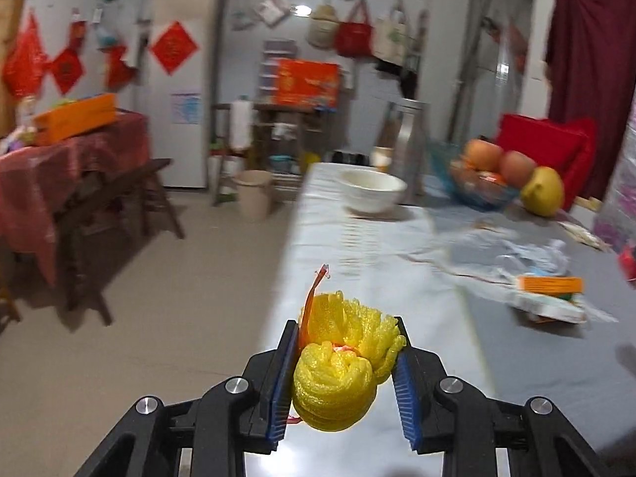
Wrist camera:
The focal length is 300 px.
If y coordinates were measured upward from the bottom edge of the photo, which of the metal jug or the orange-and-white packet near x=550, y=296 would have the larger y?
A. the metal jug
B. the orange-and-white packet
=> A.
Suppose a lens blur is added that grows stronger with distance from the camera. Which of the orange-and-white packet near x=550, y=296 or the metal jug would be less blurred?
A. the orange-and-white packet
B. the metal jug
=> A.
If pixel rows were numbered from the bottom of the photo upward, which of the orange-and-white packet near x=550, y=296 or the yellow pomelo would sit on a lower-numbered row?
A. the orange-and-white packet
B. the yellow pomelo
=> A.
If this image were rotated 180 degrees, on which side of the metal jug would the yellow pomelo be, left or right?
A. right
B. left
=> B.
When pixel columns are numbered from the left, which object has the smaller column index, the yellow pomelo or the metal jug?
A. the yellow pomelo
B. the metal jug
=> B.
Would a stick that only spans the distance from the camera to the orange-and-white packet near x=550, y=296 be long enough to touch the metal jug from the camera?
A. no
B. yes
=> A.
